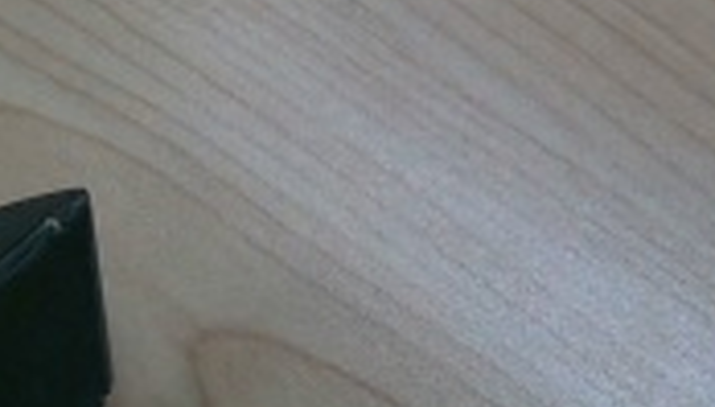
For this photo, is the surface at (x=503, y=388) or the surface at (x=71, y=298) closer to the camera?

The surface at (x=71, y=298).

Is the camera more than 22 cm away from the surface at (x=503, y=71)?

No.

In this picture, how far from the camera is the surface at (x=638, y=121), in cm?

11.4 cm.

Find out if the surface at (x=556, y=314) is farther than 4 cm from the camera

Yes.

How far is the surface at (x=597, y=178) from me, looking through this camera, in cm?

11.2 cm.

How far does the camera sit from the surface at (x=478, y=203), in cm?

11.2 cm.

